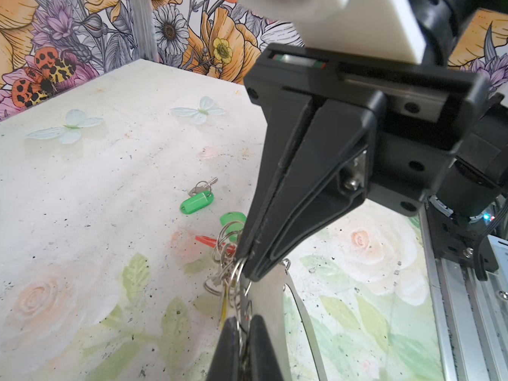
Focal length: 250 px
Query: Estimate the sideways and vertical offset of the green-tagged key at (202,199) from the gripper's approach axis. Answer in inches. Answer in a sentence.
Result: The in-plane displacement from the gripper axis to the green-tagged key at (202,199) amounts to 2.2 inches left and 3.3 inches down.
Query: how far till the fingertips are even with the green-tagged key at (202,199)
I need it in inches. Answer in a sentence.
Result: Projected onto the approach axis, the distance from the fingertips to the green-tagged key at (202,199) comes to 9.9 inches.
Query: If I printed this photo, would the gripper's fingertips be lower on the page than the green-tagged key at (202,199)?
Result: Yes.
